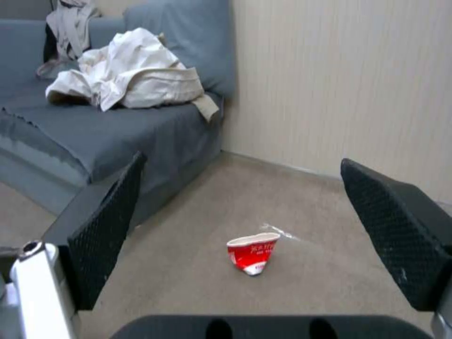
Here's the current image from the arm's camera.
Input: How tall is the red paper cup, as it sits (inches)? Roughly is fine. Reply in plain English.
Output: The red paper cup stands 3 in high.
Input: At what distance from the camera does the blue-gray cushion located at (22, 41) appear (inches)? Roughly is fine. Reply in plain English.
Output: The scene depth at the blue-gray cushion located at (22, 41) is 55 in.
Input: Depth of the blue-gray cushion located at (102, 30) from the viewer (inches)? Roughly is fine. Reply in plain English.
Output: The camera sees the blue-gray cushion located at (102, 30) at a depth of 52 in.
